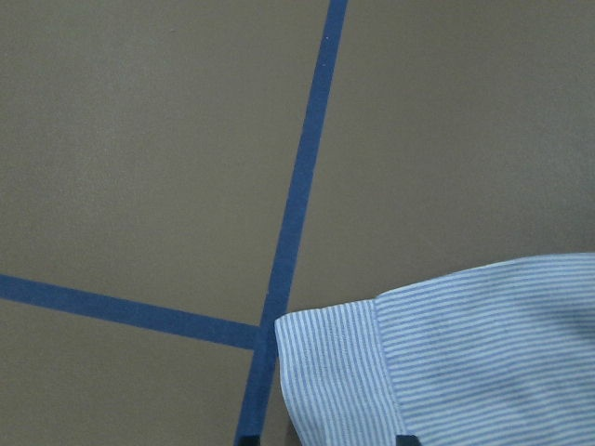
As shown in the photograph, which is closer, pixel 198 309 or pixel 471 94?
pixel 198 309

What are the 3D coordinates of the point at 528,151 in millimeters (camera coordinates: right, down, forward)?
(117, -38, 220)

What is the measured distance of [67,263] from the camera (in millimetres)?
190

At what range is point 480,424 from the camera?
0.555ft

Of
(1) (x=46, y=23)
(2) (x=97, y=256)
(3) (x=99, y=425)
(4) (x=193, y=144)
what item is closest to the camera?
(3) (x=99, y=425)

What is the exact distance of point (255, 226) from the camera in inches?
7.85

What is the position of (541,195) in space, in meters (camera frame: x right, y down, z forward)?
(0.119, -0.015, 0.212)

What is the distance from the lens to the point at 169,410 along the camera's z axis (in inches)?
6.74

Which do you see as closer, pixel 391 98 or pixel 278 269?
pixel 278 269

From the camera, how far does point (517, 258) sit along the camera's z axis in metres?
0.19

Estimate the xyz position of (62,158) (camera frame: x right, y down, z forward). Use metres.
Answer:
(-0.113, -0.032, 0.207)

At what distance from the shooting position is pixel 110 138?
0.696 feet

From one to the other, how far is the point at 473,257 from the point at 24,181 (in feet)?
0.69

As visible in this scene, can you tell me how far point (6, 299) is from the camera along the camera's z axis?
0.18 metres

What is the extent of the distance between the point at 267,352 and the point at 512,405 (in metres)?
0.10

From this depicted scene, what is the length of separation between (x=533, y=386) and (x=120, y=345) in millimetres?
170

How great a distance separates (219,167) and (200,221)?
1.14 inches

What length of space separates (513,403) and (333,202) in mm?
113

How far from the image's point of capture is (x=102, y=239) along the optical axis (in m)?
0.19

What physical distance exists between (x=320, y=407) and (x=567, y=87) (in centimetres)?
21.2

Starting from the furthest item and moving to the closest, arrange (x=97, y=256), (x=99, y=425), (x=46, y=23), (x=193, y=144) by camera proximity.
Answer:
(x=46, y=23) → (x=193, y=144) → (x=97, y=256) → (x=99, y=425)

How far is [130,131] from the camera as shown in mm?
214

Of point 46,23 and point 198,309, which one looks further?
point 46,23
